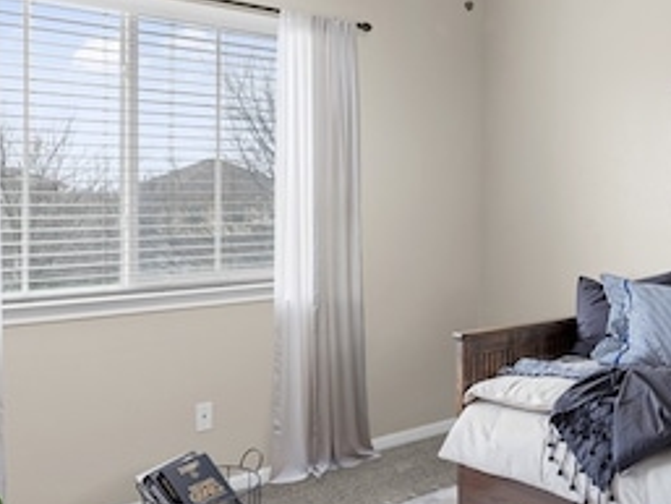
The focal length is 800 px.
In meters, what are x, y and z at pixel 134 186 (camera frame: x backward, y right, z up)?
(-3.63, -0.83, 0.29)

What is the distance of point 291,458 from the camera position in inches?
152

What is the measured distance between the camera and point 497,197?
14.7ft

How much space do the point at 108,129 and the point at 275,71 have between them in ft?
2.69

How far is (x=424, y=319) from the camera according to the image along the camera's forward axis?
439 cm

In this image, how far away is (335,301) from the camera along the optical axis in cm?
398

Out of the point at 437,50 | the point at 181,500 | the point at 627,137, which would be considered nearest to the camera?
the point at 181,500

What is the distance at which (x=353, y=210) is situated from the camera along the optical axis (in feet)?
13.1

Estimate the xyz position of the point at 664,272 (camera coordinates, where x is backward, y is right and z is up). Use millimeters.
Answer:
(-3513, 1526, -100)

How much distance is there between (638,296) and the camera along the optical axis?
3160 mm

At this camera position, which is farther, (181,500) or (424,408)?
(424,408)

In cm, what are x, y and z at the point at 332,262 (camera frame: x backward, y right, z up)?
(-397, 1, -5)

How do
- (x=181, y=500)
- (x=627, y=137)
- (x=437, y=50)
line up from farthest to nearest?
(x=437, y=50), (x=627, y=137), (x=181, y=500)

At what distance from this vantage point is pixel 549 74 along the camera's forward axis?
409 centimetres

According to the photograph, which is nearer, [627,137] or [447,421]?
[627,137]

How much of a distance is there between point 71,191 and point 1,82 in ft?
1.60

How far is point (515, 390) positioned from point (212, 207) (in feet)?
5.58

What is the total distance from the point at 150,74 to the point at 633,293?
2281 mm

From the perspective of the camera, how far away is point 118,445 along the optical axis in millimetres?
3525

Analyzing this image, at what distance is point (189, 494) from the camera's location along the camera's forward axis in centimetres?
314

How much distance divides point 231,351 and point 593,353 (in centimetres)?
163

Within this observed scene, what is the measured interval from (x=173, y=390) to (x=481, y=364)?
1.35 metres
